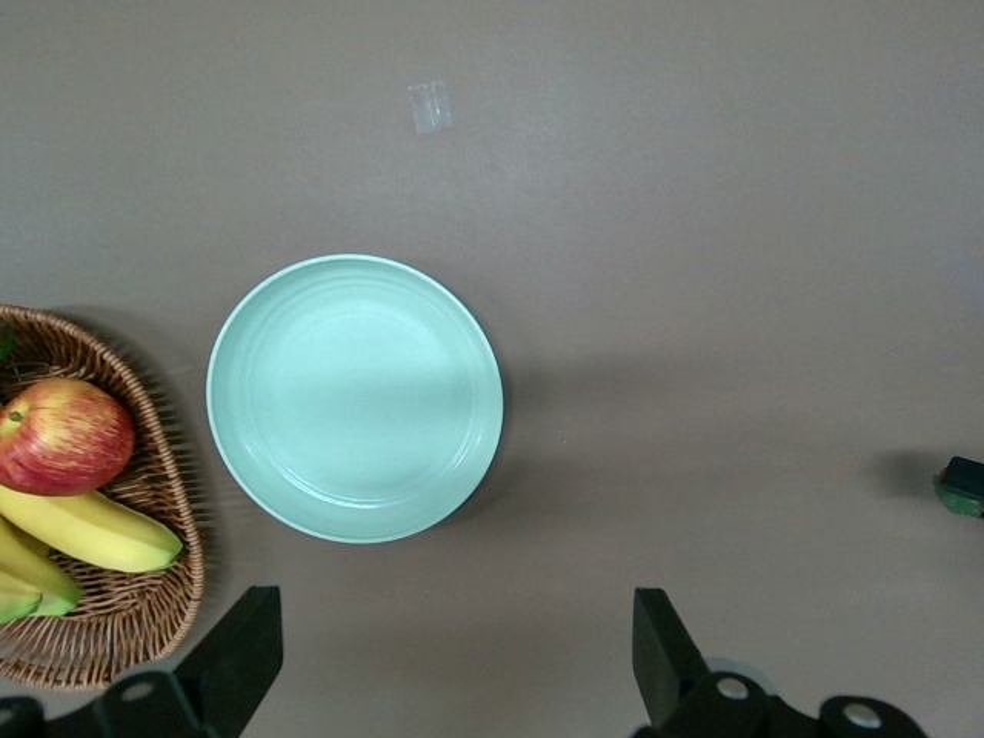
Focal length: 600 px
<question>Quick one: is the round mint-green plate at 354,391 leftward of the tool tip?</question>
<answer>yep</answer>
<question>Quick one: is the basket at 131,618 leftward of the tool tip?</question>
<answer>yep</answer>
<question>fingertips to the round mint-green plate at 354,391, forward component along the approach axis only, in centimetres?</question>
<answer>25.4cm</answer>
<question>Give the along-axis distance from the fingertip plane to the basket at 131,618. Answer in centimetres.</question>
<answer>26.4cm</answer>
